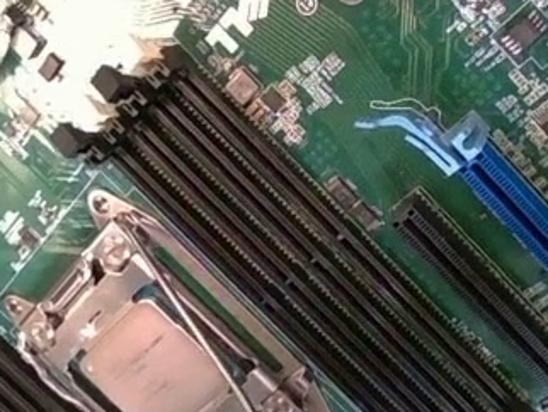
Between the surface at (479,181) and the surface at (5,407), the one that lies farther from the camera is the surface at (5,407).
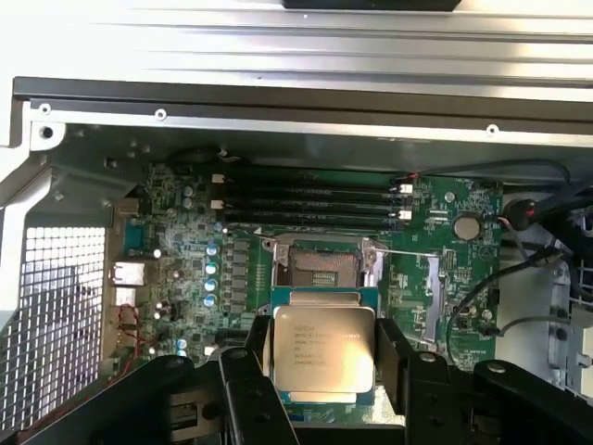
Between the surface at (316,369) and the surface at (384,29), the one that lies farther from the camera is the surface at (384,29).
